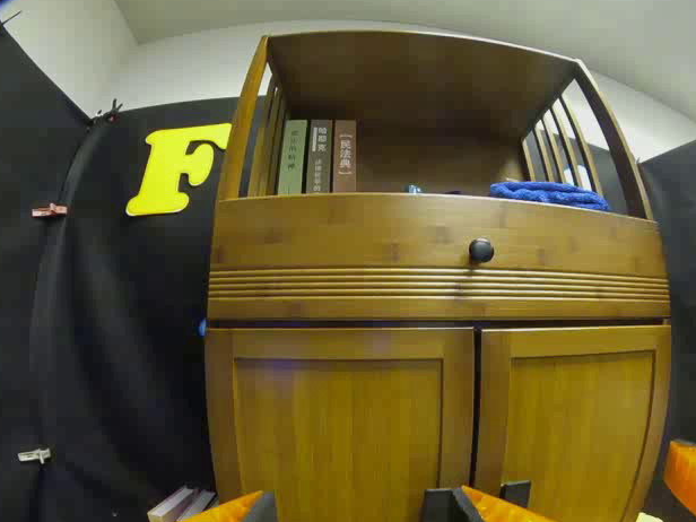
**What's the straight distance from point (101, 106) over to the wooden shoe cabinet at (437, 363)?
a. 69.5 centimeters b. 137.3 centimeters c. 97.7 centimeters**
b.

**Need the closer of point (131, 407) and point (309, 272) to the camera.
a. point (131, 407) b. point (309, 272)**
b.

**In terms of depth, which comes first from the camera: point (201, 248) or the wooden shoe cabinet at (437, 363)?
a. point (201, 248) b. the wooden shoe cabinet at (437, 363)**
b.

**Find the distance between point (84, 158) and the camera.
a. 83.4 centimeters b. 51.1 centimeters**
a.

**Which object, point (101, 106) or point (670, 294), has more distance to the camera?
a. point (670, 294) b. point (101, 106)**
b.

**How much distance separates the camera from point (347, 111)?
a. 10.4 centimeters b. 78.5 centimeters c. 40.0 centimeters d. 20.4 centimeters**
b.

